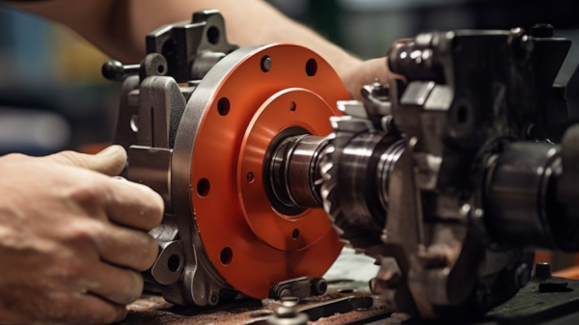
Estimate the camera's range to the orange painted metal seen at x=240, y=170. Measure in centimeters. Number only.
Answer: 73.3
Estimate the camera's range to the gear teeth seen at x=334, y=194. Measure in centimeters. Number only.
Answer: 67.7
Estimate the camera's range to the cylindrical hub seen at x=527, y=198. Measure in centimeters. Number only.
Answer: 62.4
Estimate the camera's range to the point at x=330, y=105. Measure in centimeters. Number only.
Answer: 78.3
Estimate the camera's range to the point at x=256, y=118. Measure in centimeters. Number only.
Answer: 73.4
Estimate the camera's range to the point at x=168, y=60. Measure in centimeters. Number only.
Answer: 79.1
